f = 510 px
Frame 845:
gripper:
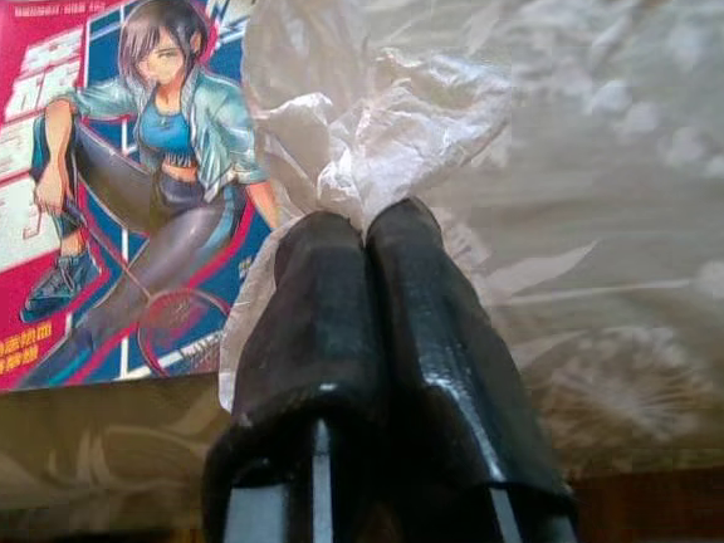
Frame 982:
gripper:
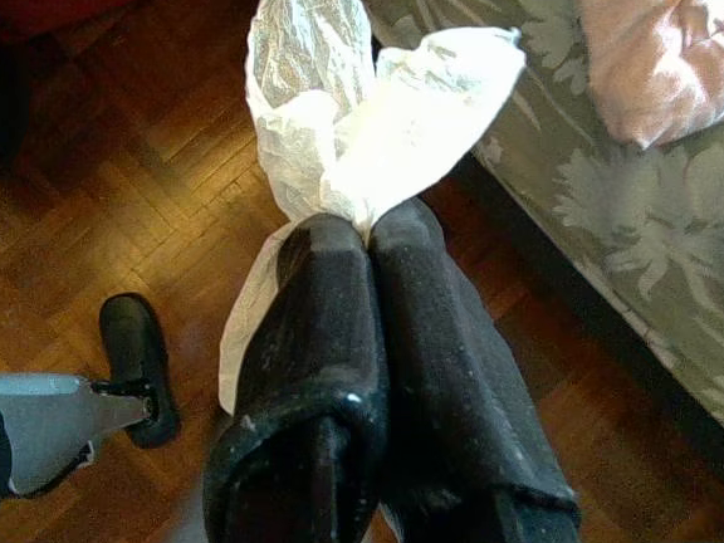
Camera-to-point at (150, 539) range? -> around 661 millimetres
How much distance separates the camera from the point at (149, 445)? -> around 644 millimetres
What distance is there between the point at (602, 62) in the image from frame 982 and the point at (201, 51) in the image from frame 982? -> around 541 millimetres
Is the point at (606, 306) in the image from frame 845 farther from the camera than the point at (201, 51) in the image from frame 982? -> no
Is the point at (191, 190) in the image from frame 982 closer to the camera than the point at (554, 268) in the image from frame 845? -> no
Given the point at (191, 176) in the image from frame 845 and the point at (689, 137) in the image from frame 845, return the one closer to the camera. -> the point at (191, 176) in the image from frame 845
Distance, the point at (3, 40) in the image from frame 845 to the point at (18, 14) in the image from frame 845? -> around 17 millimetres
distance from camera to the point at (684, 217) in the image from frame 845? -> around 266 millimetres
